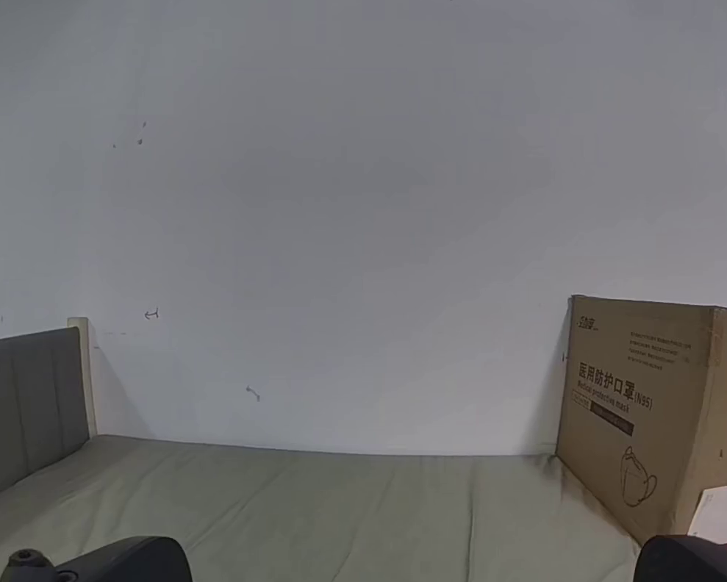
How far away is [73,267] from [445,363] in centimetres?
123.2

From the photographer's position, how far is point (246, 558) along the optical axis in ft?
1.983

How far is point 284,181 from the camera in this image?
1163 mm

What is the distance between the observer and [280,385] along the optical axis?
116.0cm

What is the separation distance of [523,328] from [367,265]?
48.0 centimetres

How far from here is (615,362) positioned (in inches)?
33.37

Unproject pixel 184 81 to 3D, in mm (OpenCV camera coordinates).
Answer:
(-577, -681, 1177)

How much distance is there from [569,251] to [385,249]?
0.539m

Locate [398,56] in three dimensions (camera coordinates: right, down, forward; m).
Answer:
(0.089, -0.713, 1.152)

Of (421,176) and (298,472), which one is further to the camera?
(421,176)

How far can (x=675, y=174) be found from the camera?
1098 millimetres

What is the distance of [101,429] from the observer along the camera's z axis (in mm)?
1182

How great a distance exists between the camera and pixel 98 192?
3.890ft

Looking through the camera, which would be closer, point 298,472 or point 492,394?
point 298,472

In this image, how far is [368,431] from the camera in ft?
3.766

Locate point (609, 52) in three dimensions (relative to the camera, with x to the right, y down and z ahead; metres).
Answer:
(0.791, -0.843, 1.113)

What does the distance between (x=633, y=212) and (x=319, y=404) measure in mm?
1122

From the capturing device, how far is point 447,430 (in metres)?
1.140

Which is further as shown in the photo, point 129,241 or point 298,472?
point 129,241

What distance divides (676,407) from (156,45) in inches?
69.41

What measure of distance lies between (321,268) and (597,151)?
0.911 meters
